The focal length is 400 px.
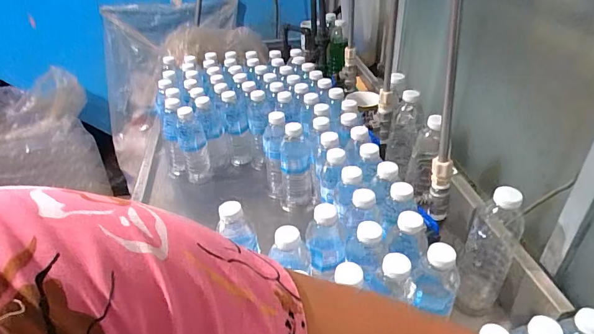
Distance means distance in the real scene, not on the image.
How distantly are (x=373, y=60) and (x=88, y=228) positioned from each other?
1.34 m

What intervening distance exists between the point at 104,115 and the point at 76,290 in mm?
2081

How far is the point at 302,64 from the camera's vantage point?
1.04m

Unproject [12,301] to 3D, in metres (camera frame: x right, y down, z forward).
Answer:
(-0.114, 0.054, 0.159)

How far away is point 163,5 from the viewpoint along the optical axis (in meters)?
1.83

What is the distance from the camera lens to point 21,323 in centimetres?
15.9

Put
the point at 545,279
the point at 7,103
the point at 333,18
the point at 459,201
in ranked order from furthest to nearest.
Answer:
the point at 7,103 → the point at 333,18 → the point at 459,201 → the point at 545,279

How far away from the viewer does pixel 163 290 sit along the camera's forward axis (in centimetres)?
18.7

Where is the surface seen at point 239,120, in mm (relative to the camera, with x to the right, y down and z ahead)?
(-130, -106, 904)

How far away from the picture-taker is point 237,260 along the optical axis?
21.8cm

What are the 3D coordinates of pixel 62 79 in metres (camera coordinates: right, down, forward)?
(-1.102, -0.413, 1.872)

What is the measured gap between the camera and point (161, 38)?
1.96m

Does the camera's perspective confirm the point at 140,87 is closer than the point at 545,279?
No

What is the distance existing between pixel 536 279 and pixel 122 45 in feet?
6.79

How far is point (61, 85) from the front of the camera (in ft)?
6.06

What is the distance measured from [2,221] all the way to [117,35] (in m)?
2.10

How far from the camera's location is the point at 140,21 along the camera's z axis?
6.399 ft

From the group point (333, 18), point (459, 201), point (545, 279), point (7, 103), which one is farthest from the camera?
point (7, 103)

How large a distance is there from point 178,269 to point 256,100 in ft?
2.37

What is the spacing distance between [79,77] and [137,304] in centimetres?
217.4

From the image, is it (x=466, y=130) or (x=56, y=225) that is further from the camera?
(x=466, y=130)

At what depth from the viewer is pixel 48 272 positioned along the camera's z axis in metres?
0.17
